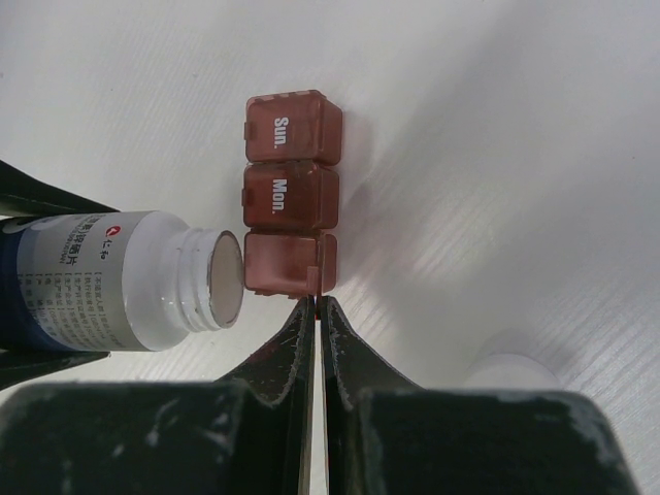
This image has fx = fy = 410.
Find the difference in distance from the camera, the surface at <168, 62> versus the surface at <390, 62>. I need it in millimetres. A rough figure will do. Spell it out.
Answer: Fifty-three millimetres.
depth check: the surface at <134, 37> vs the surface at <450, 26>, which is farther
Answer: The surface at <134, 37>.
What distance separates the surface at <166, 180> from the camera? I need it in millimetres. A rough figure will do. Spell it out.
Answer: Two hundred thirty millimetres.
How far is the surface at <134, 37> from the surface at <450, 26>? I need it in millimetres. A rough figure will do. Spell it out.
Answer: One hundred eighty-four millimetres.
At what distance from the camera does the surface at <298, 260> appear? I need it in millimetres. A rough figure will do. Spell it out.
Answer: One hundred seventy-one millimetres.
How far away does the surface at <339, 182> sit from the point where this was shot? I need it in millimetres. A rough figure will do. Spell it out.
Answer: One hundred eighty-five millimetres.
